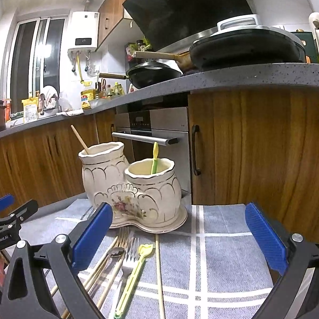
Q: the depth at the silver fork near (129, 258)?
A: ~0.220m
Q: Would you say the cream double-pot ceramic holder near (136, 189) lies more than 0.6m from where the camera is?
A: no
Q: Ranking the point at (288, 243) and the spoon near (115, 252) by distance from the camera, which comes out farther?
A: the spoon near (115, 252)
Q: Can you measure the small table near (232, 263) to the silver fork near (129, 258)?
A: ~0.155m
Q: How much is the distance from the spoon near (115, 252) to the cream double-pot ceramic holder near (136, 189)?
A: ~0.108m
